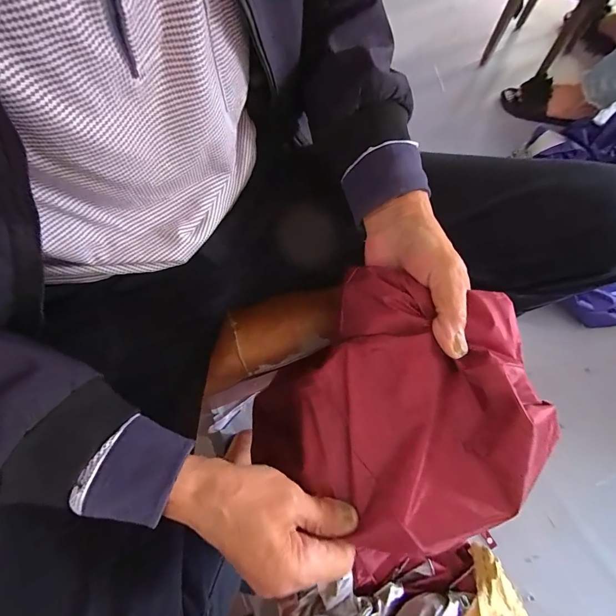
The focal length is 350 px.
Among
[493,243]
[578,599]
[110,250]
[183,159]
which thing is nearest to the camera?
[183,159]

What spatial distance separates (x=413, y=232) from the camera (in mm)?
284

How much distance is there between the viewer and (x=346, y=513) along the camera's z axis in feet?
0.87

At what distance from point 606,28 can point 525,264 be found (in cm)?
143.7

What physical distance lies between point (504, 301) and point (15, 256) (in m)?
0.34

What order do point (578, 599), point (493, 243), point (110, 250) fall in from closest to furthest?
1. point (110, 250)
2. point (493, 243)
3. point (578, 599)

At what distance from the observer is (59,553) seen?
0.24 m

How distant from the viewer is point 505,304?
27.0 centimetres

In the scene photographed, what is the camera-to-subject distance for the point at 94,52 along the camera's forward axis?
174 millimetres

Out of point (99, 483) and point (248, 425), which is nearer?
point (99, 483)

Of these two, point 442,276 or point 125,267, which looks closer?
point 442,276

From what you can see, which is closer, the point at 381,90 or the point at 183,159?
the point at 183,159

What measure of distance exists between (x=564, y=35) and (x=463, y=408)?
126.1 centimetres

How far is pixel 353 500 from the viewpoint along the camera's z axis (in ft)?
0.89

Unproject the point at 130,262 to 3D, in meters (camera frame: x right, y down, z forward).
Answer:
(-0.152, -0.039, 0.300)

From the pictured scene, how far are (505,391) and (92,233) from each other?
33.4 cm

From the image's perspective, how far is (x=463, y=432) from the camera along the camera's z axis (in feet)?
0.90

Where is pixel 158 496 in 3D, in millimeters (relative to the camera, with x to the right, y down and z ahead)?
(-99, 125, 231)

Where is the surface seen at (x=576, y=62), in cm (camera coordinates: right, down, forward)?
(89.1, -81.2, 115.8)

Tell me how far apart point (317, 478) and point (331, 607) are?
410 millimetres

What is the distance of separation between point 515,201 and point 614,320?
659 millimetres

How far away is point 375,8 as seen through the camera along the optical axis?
32.6 centimetres

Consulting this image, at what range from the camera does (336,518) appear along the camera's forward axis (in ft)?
0.86
